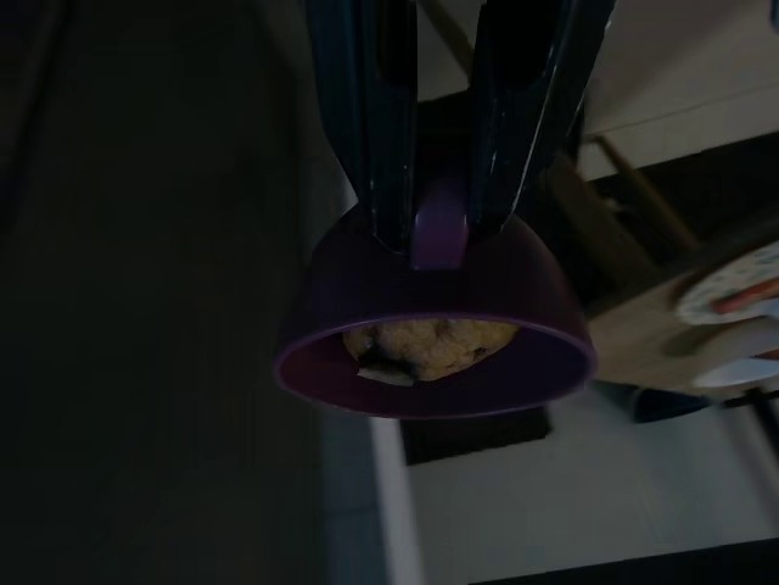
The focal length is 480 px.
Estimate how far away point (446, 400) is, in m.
0.178
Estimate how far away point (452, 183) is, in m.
0.085
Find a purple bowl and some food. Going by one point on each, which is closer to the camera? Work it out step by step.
Purple bowl: at (382, 280), depth ≈ 9.8 cm
Food: at (396, 352), depth ≈ 15.7 cm
Compare the depths: 9.8 < 15.7
Closer: purple bowl
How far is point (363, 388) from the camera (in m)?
0.178
